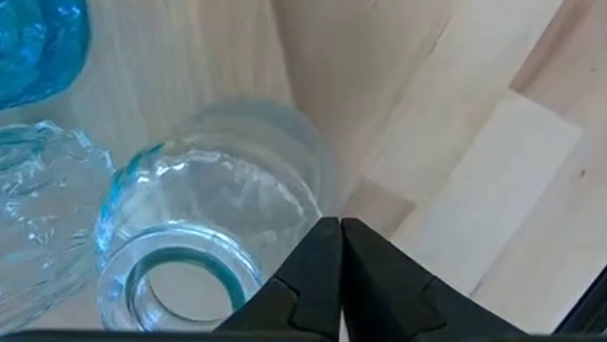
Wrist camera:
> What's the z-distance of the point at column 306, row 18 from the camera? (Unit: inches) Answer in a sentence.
The depth of the point at column 306, row 18 is 8 in.
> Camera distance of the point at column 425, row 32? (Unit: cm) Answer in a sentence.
The camera sees the point at column 425, row 32 at a depth of 21 cm.
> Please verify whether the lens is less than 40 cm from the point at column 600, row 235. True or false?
true
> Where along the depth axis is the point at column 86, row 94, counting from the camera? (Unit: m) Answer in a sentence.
In camera coordinates, the point at column 86, row 94 has a depth of 0.18 m.
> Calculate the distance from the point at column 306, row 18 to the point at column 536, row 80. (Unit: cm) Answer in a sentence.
The point at column 306, row 18 and the point at column 536, row 80 are 11 cm apart.
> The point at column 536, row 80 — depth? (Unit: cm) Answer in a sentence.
Seen from the camera, the point at column 536, row 80 lies at a depth of 22 cm.
